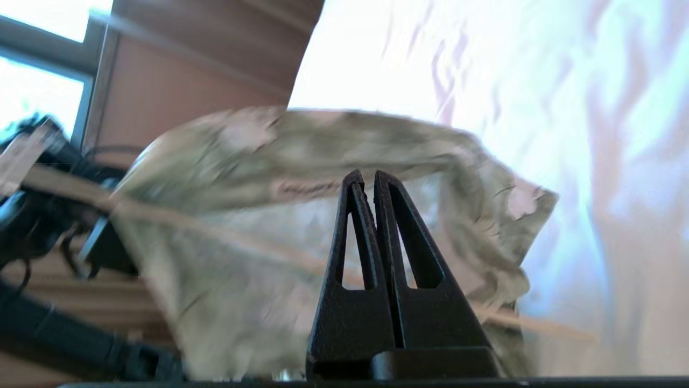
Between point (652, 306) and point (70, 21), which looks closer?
point (652, 306)

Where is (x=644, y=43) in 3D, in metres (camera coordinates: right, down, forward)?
(0.223, -0.115, 0.261)

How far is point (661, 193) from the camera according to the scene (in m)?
0.230

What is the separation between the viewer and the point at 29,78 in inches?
45.18

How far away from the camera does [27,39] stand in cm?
111.7

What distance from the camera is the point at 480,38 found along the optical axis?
40.4 cm

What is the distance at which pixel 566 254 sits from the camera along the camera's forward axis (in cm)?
27.1

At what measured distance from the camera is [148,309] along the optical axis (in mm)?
1433

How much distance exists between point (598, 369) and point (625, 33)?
25.4cm

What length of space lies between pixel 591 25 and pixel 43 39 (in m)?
1.505

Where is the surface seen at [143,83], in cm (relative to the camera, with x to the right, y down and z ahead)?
(-74.9, -41.5, 128.0)

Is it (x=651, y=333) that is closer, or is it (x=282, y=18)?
(x=651, y=333)

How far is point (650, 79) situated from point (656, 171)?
71mm

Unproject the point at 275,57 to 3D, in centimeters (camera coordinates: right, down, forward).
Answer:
(-29.3, -57.2, 143.5)

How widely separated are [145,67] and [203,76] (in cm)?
19.8

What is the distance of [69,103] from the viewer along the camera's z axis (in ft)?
3.957

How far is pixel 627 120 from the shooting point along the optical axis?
257 mm

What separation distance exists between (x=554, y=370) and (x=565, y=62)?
0.258 metres

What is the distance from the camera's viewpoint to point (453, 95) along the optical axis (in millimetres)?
421

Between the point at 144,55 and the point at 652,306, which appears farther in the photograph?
the point at 144,55

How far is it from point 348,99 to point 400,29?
0.149 meters
